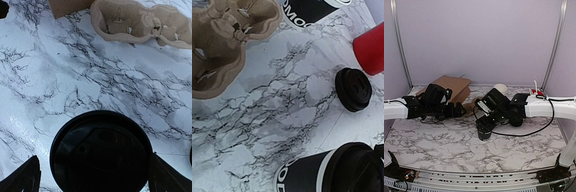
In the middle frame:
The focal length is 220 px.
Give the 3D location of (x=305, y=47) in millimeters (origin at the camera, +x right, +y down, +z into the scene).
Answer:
(32, -88, 388)

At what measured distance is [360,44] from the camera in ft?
1.587

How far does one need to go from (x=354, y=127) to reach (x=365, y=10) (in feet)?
1.419

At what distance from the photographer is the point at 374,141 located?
0.440 meters

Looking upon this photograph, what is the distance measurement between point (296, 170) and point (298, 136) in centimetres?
9.2

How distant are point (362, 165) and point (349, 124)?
0.728 feet

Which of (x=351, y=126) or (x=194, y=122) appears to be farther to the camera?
(x=351, y=126)

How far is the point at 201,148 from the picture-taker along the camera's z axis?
8.92 inches

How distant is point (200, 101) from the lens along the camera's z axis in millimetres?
243

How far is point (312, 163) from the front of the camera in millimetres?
210

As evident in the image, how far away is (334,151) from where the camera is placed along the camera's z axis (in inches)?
7.86

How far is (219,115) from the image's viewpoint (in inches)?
9.95

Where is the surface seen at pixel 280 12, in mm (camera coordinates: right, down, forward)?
(-9, -126, 310)

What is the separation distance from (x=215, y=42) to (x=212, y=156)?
13.8 centimetres

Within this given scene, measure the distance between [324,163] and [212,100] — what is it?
0.497 ft

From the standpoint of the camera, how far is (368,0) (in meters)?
0.732

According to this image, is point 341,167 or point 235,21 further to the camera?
point 235,21

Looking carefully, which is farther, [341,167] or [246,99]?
[246,99]

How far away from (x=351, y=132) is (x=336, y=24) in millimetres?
254

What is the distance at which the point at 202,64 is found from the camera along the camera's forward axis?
0.255 meters

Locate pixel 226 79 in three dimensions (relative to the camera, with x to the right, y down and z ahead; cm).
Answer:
(-6.5, -1.7, 22.3)

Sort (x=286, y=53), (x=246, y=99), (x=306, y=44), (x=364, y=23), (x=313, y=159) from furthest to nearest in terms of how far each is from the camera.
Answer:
(x=364, y=23)
(x=306, y=44)
(x=286, y=53)
(x=246, y=99)
(x=313, y=159)

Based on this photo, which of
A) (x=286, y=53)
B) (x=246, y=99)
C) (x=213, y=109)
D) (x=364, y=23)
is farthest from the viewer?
(x=364, y=23)
